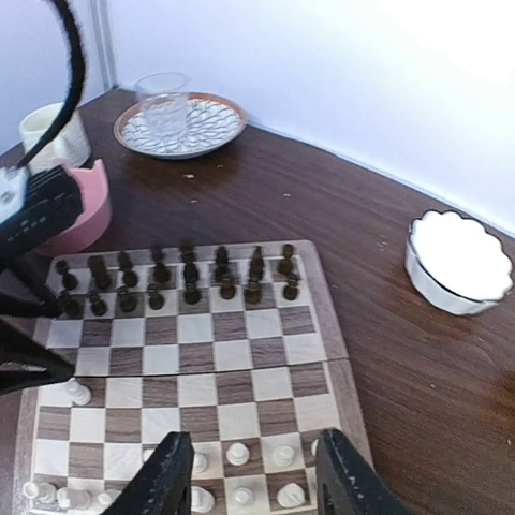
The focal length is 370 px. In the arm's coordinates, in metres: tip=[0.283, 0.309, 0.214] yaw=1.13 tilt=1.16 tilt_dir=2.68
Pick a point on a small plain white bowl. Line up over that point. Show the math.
Small plain white bowl: pixel (430, 281)
Going straight down, the gripper lands at: (247, 498)
Gap right in the image ~ 0.192 m
Gap up in the image ~ 0.191 m
Image right, in the arm's axes = (cos(yaw), sin(yaw)) = (cos(1.13), sin(1.13)) = (0.427, 0.904)
Image up, in the arm's axes = (-sin(yaw), cos(yaw)) = (-0.904, 0.427)
Move = gap right * image right + gap up * image up = 0.192 * (0.427, 0.904) + 0.191 * (-0.904, 0.427) = (-0.091, 0.255) m
Target = tip + move = (0.283, 0.309) + (-0.091, 0.255) = (0.192, 0.564) m
Length of the move = sqrt((-0.091)**2 + 0.255**2) = 0.271 m
Already lined up (within 0.02 m)? 0.271 >= 0.02, so no
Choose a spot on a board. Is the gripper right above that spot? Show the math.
Board: pixel (223, 370)
Going straight down, the gripper lands at: (247, 498)
Gap right in the image ~ -0.019 m
Gap up in the image ~ 0.106 m
Image right, in the arm's axes = (cos(yaw), sin(yaw)) = (cos(1.13), sin(1.13)) = (0.427, 0.904)
Image up, in the arm's axes = (-sin(yaw), cos(yaw)) = (-0.904, 0.427)
Move = gap right * image right + gap up * image up = -0.019 * (0.427, 0.904) + 0.106 * (-0.904, 0.427) = (-0.104, 0.028) m
Target = tip + move = (0.283, 0.309) + (-0.104, 0.028) = (0.179, 0.337) m
Length of the move = sqrt((-0.104)**2 + 0.028**2) = 0.108 m
Lined up (within 0.02 m)? 0.108 >= 0.02, so no
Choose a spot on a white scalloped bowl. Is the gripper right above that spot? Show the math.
White scalloped bowl: pixel (459, 267)
Going straight down, the gripper lands at: (247, 498)
Gap right in the image ~ 0.264 m
Gap up in the image ~ 0.234 m
Image right, in the arm's axes = (cos(yaw), sin(yaw)) = (cos(1.13), sin(1.13)) = (0.427, 0.904)
Image up, in the arm's axes = (-sin(yaw), cos(yaw)) = (-0.904, 0.427)
Move = gap right * image right + gap up * image up = 0.264 * (0.427, 0.904) + 0.234 * (-0.904, 0.427) = (-0.099, 0.339) m
Target = tip + move = (0.283, 0.309) + (-0.099, 0.339) = (0.184, 0.648) m
Length of the move = sqrt((-0.099)**2 + 0.339**2) = 0.353 m
Lined up (within 0.02 m)? 0.353 >= 0.02, so no
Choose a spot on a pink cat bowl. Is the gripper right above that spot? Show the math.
Pink cat bowl: pixel (91, 224)
Going straight down, the gripper lands at: (247, 498)
Gap right in the image ~ -0.179 m
Gap up in the image ~ 0.273 m
Image right, in the arm's axes = (cos(yaw), sin(yaw)) = (cos(1.13), sin(1.13)) = (0.427, 0.904)
Image up, in the arm's axes = (-sin(yaw), cos(yaw)) = (-0.904, 0.427)
Move = gap right * image right + gap up * image up = -0.179 * (0.427, 0.904) + 0.273 * (-0.904, 0.427) = (-0.323, -0.045) m
Target = tip + move = (0.283, 0.309) + (-0.323, -0.045) = (-0.040, 0.264) m
Length of the move = sqrt((-0.323)**2 + (-0.045)**2) = 0.326 m
Lined up (within 0.02 m)? 0.326 >= 0.02, so no
